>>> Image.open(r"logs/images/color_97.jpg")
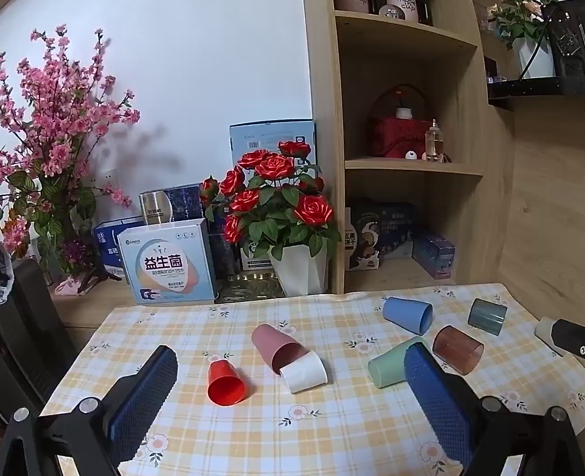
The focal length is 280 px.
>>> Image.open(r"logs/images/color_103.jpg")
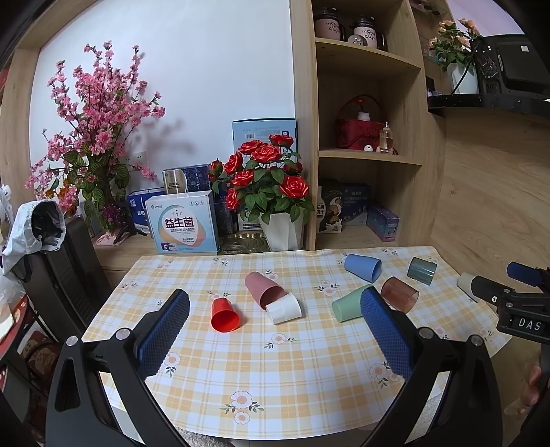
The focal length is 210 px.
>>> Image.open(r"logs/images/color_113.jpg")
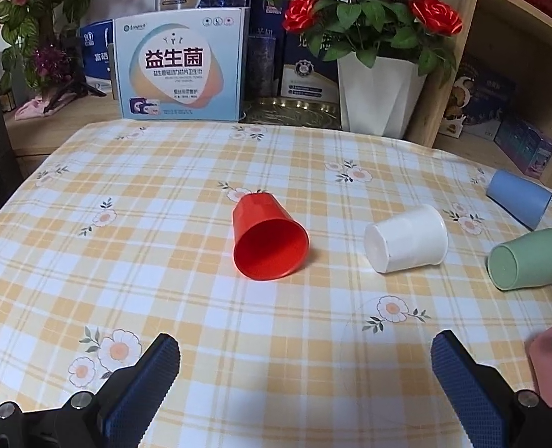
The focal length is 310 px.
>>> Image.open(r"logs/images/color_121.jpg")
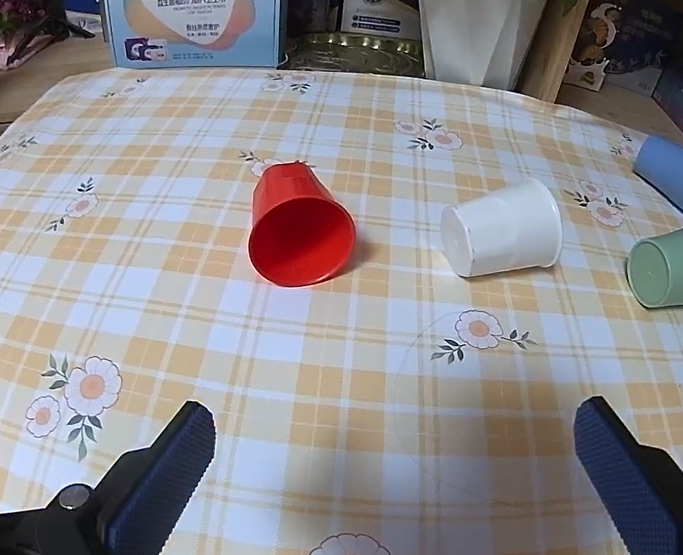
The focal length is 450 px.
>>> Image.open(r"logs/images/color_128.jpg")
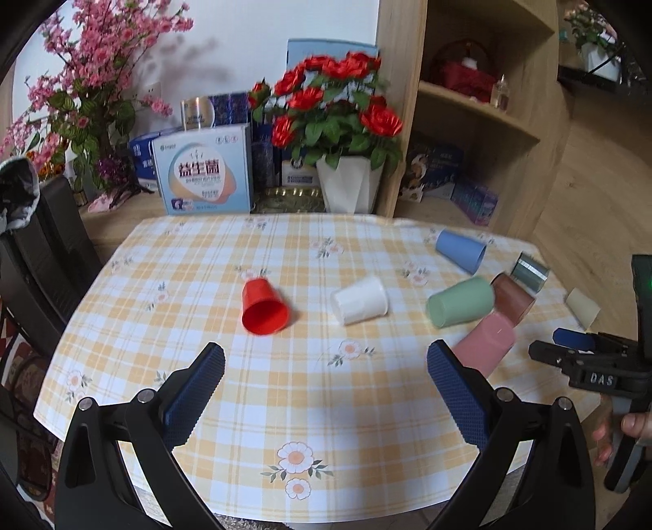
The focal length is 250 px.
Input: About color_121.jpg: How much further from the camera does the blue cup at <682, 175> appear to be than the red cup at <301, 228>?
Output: roughly 2.3 in
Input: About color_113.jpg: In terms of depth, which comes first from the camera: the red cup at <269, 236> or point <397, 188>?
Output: the red cup at <269, 236>
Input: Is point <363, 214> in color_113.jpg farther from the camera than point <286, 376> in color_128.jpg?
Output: yep
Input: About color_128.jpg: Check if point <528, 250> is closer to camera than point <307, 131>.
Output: nope
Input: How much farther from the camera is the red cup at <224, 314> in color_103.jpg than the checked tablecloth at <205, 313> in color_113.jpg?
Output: 8.4 in
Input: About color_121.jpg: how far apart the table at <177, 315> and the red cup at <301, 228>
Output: roughly 4.0 in
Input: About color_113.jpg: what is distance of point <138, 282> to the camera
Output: roughly 10.5 in
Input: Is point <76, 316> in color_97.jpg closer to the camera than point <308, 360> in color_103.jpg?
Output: nope
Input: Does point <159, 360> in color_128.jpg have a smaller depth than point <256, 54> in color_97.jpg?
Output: yep
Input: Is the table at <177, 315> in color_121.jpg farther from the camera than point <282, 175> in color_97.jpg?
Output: nope
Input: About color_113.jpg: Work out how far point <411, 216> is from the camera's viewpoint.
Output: roughly 11.0 in
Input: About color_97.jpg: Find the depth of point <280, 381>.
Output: roughly 18.3 in
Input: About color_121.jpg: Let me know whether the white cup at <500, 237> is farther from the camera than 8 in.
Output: yep
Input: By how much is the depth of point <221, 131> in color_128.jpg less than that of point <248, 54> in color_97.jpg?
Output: 12.8 in
